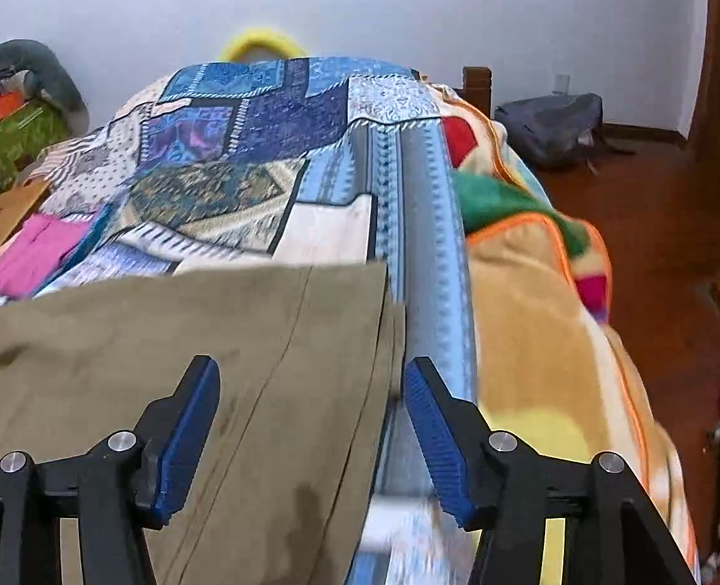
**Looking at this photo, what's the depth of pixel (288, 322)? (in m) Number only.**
0.266

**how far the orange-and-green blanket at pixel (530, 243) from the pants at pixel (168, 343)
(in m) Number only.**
0.298

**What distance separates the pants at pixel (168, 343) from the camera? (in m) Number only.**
0.239

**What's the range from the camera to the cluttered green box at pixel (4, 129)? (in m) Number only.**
0.930

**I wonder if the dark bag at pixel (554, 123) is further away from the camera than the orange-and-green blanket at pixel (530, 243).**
Yes.

